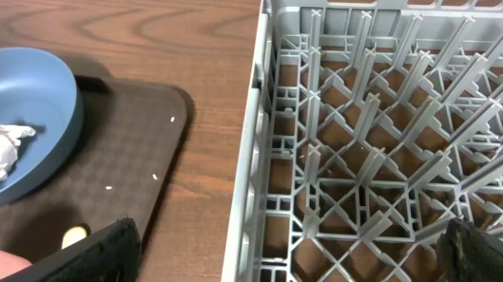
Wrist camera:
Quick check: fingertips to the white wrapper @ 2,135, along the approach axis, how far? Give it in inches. Approx. 8.8 inches
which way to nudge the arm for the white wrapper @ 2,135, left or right Left
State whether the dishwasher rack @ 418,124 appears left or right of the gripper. Right
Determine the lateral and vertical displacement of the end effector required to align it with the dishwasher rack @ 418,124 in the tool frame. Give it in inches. 5.1 inches right; 1.9 inches down
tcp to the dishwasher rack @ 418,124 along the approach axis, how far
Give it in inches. Approx. 8.2 inches
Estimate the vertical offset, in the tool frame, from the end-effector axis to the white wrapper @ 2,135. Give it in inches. 2.7 inches down
